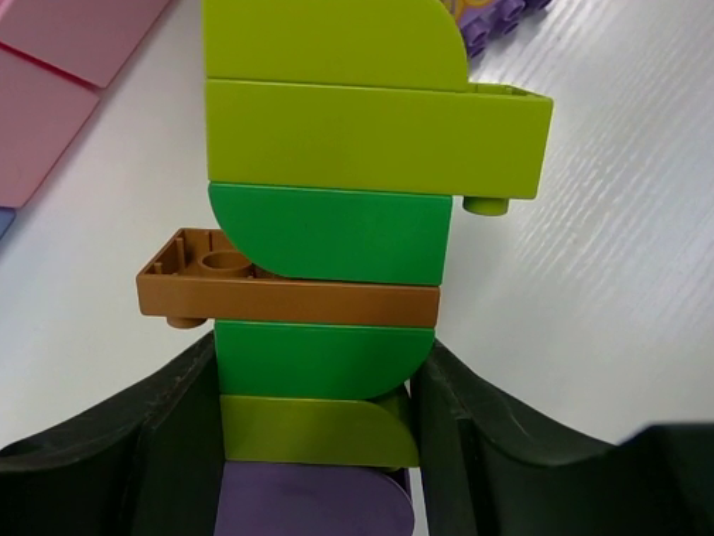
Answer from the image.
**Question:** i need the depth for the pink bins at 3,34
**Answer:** ~201 millimetres

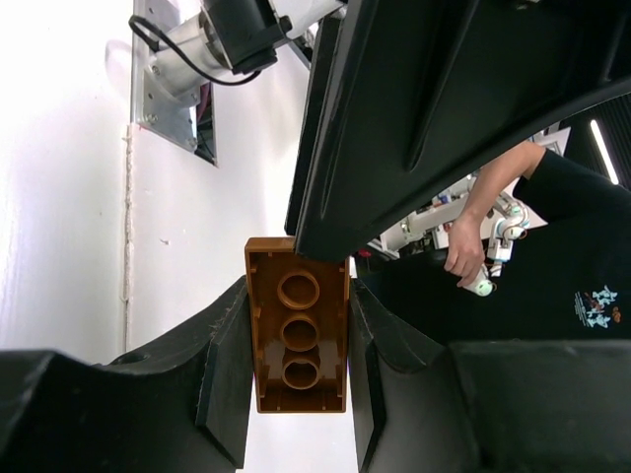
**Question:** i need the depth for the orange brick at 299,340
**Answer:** ~133 millimetres

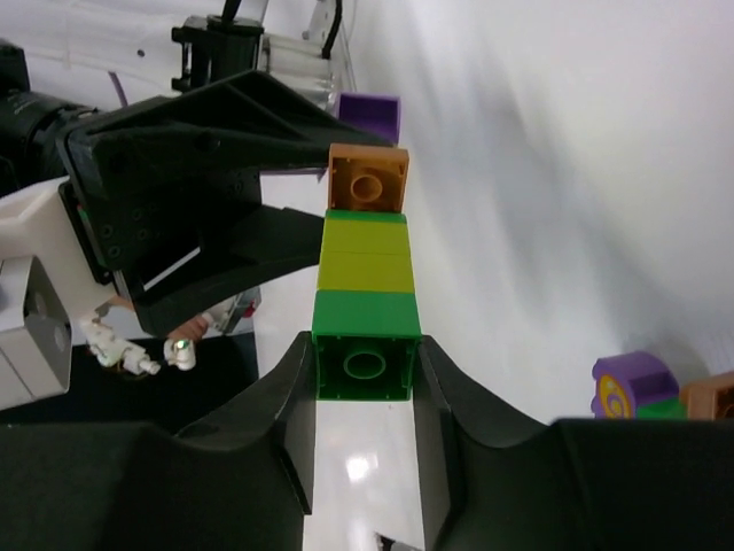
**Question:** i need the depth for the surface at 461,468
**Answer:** ~73 millimetres

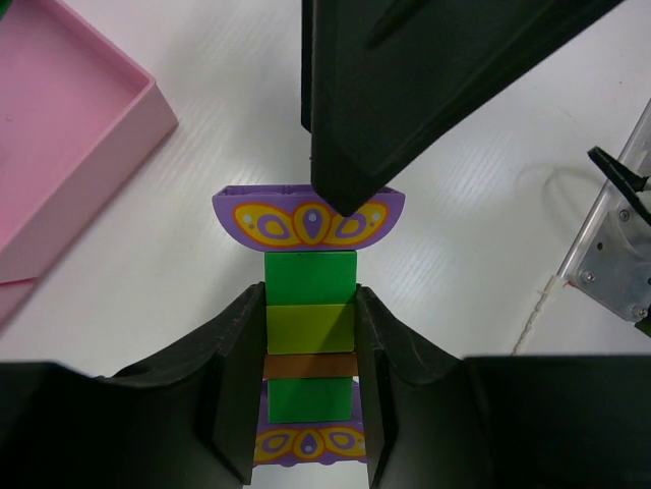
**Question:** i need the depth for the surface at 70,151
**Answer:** ~270 millimetres

